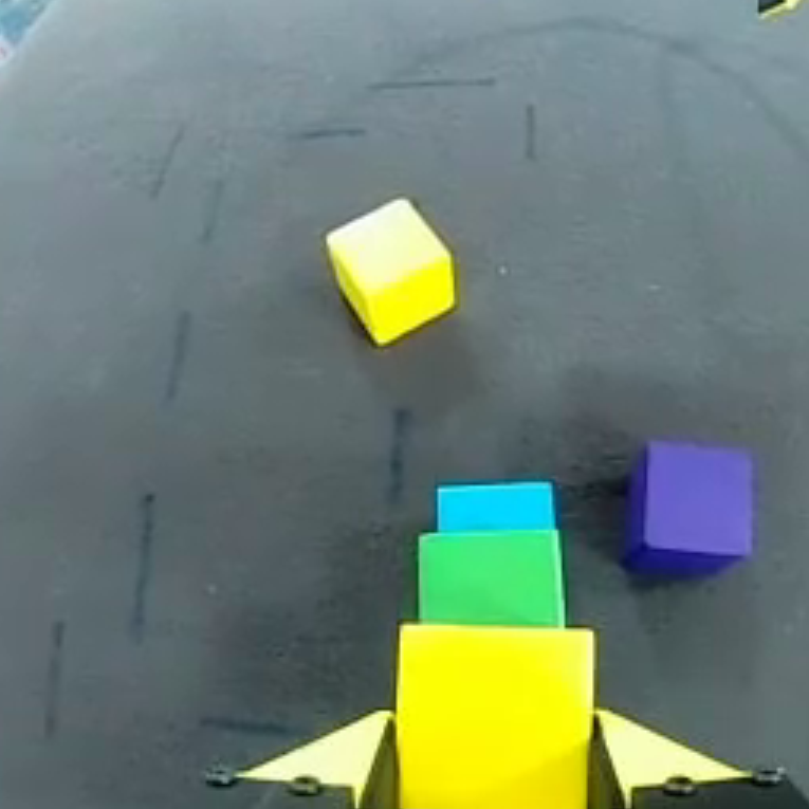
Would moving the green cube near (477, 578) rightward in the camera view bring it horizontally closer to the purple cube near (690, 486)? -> yes
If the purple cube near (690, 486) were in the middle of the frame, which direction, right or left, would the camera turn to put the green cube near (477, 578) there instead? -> left
